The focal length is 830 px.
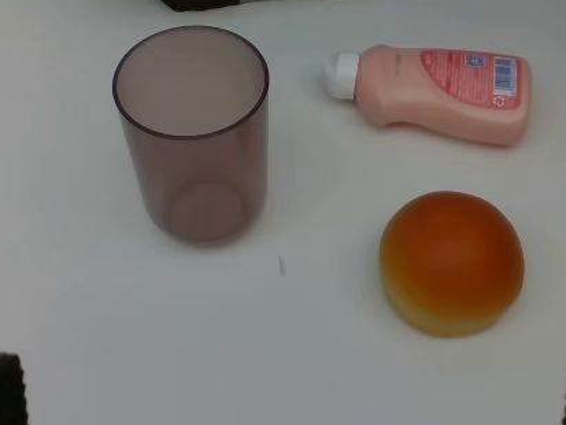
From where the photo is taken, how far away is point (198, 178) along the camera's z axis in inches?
14.42

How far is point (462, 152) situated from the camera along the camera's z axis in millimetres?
466

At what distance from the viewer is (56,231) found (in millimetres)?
434

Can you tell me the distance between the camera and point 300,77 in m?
0.496

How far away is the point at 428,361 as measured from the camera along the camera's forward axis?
1.302ft

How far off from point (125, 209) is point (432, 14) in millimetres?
235

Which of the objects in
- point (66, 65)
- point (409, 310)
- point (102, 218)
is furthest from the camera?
point (66, 65)

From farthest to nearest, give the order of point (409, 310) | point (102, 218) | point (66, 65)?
point (66, 65) → point (102, 218) → point (409, 310)

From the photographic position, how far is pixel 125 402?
0.383 metres

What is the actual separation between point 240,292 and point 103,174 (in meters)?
0.106

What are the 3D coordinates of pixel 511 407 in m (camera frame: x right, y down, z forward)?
(0.103, 0.088, 0.385)

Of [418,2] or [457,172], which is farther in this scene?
[418,2]

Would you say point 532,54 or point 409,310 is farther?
point 532,54

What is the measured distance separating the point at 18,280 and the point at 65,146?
0.086 m

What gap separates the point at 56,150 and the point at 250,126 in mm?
158

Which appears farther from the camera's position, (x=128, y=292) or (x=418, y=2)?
(x=418, y=2)

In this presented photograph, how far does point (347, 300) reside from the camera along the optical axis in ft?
1.357

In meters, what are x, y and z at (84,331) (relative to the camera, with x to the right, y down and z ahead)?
(-0.096, 0.057, 0.403)

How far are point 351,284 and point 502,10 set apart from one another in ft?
0.739

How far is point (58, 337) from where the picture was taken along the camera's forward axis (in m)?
0.400

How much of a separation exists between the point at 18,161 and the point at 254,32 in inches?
6.48

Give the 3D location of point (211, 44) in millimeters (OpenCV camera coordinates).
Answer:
(-33, -78, 380)

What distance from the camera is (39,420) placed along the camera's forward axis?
0.378 metres
